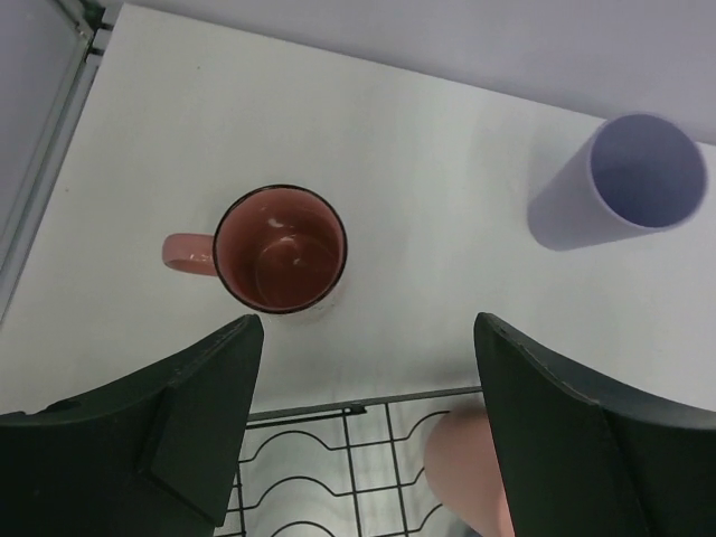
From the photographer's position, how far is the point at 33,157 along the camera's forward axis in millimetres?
428

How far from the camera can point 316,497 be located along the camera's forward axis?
34.6cm

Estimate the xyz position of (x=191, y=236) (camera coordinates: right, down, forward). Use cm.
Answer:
(-11.5, -2.2, 29.1)

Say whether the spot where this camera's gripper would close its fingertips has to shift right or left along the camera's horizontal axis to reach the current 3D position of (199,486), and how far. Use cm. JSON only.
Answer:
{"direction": "left", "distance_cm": 3.8}

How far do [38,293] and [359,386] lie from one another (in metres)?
0.29

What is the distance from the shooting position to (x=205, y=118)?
1.376 feet

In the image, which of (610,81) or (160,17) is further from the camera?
(160,17)

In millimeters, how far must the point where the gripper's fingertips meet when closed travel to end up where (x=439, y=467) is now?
217

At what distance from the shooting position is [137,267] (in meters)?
0.39

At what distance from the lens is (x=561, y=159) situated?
43.1 centimetres

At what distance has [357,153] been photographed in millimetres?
421

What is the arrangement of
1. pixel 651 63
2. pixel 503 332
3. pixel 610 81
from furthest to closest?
1. pixel 610 81
2. pixel 651 63
3. pixel 503 332

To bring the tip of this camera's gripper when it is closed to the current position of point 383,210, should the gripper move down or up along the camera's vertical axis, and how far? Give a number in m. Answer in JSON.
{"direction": "up", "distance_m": 0.074}

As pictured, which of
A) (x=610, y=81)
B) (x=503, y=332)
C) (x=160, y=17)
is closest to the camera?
(x=503, y=332)

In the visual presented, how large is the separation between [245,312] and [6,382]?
0.21m

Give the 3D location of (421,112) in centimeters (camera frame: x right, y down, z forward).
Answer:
(5.7, -15.5, 43.2)

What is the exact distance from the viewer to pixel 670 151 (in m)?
0.31

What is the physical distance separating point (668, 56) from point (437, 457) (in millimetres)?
375

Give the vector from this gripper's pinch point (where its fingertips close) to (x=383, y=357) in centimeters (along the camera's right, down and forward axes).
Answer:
(1.6, 5.9, 23.9)

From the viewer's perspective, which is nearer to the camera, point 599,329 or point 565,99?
point 599,329

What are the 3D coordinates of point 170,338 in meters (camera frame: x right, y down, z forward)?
(-0.169, 0.061, 0.380)

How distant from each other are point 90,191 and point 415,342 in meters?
0.33

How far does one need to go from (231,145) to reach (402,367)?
262mm

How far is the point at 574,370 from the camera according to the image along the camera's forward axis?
0.09 meters

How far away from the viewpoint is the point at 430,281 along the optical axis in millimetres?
404

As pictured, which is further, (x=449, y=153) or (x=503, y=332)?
(x=449, y=153)

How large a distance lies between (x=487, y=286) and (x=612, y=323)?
0.12 meters
